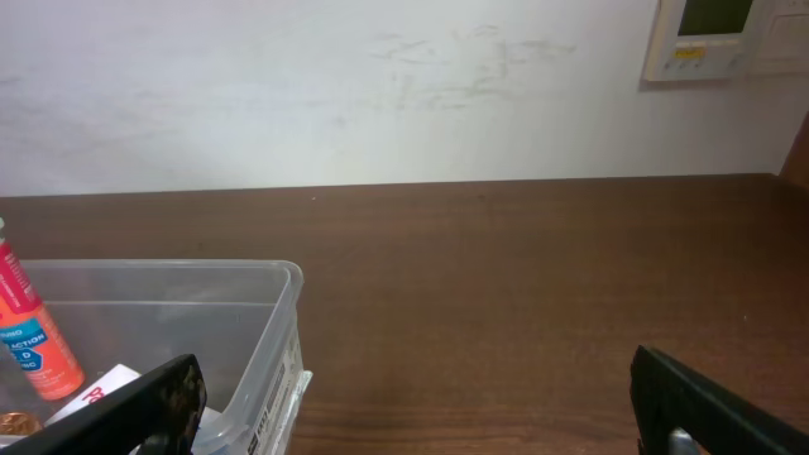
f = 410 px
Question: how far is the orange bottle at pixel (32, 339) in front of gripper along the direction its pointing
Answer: It's 146 millimetres.

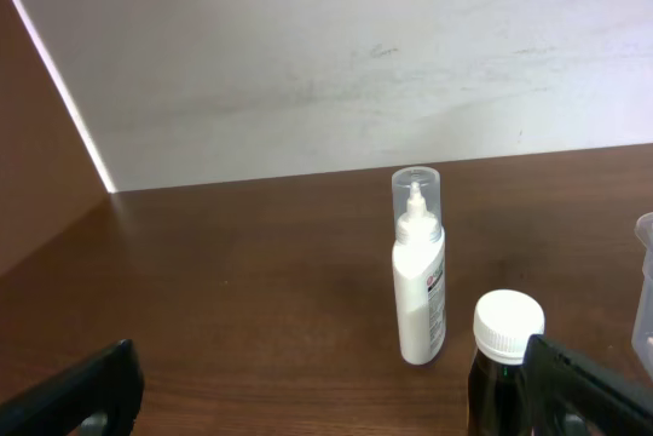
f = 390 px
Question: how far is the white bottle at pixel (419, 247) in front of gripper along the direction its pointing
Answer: It's 142 millimetres.

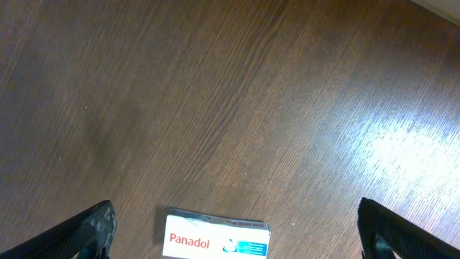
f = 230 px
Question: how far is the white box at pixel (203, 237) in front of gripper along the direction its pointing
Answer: It's 119 millimetres.

